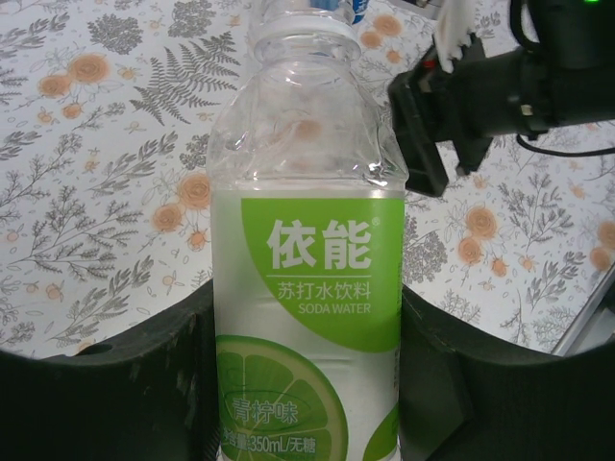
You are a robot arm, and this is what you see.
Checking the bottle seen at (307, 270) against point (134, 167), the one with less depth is the bottle seen at (307, 270).
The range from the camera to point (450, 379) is 0.063 m.
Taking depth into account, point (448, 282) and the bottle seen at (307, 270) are 0.358 m apart.
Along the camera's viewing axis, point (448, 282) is 0.411 m out.
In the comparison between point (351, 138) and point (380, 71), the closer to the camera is point (351, 138).
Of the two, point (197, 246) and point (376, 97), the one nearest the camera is point (197, 246).
